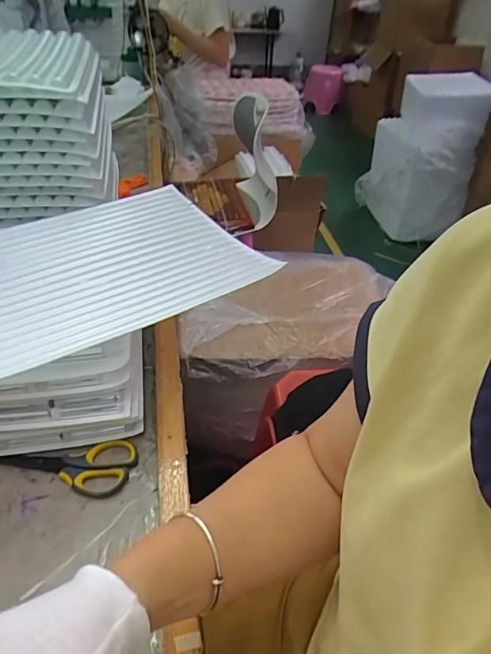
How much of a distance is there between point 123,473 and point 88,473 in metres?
0.036

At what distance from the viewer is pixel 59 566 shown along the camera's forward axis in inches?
15.78

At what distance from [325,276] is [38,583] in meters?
0.917

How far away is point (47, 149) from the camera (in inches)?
27.12

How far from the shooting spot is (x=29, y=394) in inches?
18.18

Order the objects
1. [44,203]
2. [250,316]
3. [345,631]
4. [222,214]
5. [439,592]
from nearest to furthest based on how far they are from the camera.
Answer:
[439,592]
[345,631]
[44,203]
[250,316]
[222,214]

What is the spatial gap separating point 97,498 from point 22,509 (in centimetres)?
6.9

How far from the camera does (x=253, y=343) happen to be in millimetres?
966

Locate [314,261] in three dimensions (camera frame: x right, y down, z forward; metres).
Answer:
(0.181, -0.171, 1.206)

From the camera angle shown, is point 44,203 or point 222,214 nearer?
point 44,203

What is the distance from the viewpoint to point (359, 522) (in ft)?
0.885

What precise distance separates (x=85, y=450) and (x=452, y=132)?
2.124 m

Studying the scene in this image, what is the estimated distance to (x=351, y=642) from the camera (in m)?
0.274

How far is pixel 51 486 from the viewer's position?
46.2cm

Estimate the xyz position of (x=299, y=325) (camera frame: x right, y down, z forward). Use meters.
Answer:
(0.118, -0.003, 1.000)

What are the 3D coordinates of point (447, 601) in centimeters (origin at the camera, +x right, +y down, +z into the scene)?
(9.0, 12.3, 20.7)

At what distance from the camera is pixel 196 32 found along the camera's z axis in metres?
2.097

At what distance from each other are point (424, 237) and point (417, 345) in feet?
7.413

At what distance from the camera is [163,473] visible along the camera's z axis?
1.496 ft

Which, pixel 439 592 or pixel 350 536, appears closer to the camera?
pixel 439 592

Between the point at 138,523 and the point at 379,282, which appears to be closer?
the point at 138,523

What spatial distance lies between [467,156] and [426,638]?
2180 mm

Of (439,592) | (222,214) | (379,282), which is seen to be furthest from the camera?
(222,214)
